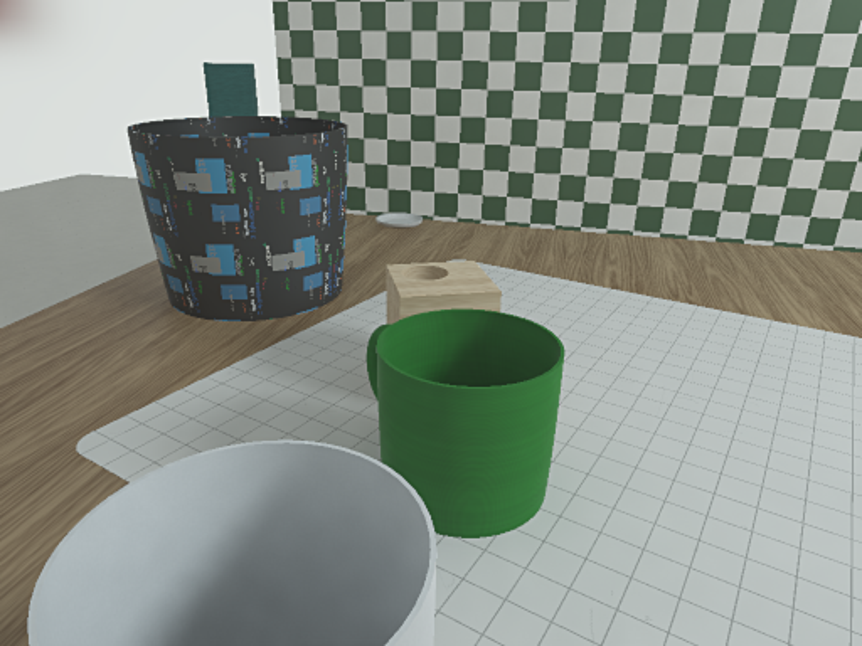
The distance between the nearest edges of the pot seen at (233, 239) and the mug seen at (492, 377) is 0.18m.
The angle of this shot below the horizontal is 23°.
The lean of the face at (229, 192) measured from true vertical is 3°.
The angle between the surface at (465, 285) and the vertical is 89°.
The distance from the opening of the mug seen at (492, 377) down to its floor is 0.07m.
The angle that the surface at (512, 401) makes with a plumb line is 0°.
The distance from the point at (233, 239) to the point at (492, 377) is 0.25m.
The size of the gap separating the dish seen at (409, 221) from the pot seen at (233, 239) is 0.17m.
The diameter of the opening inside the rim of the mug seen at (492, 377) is 0.08m.
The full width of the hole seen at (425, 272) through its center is 0.03m.
